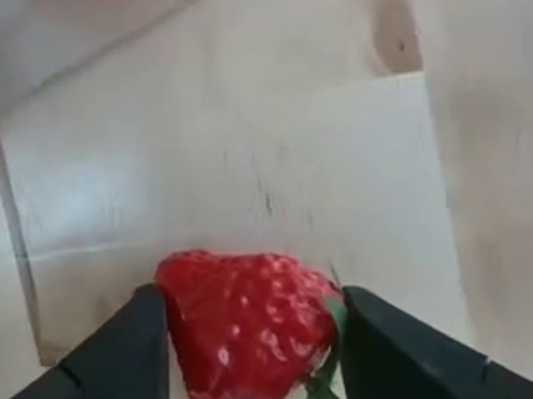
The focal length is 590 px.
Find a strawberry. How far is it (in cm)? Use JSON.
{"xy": [243, 333], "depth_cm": 9.4}
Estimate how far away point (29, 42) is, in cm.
11.4
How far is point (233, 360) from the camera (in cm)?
9.3
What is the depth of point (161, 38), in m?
0.116
